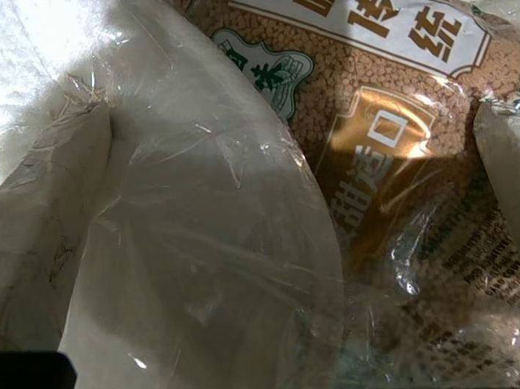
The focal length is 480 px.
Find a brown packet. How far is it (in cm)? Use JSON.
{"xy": [375, 58], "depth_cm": 13.9}
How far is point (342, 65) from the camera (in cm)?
14.1
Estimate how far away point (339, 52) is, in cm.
14.2
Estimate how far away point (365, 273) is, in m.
0.146
